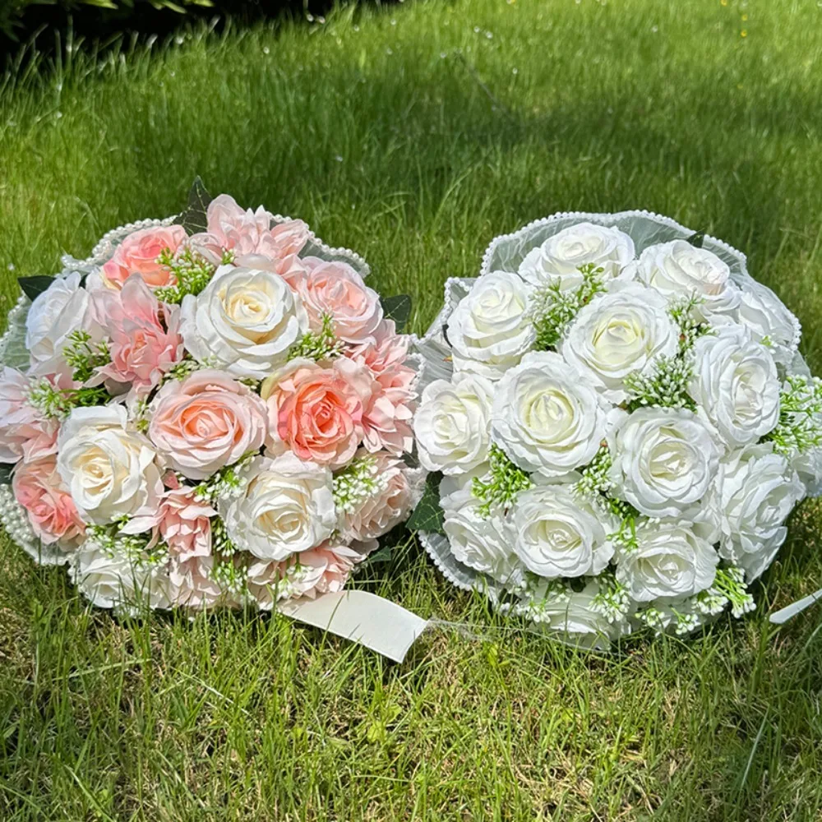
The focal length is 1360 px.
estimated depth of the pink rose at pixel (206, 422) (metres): 0.807
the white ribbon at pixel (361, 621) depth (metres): 0.845
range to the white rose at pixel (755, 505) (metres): 0.810
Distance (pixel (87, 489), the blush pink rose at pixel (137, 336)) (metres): 0.097
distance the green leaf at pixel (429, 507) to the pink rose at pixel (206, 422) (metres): 0.160
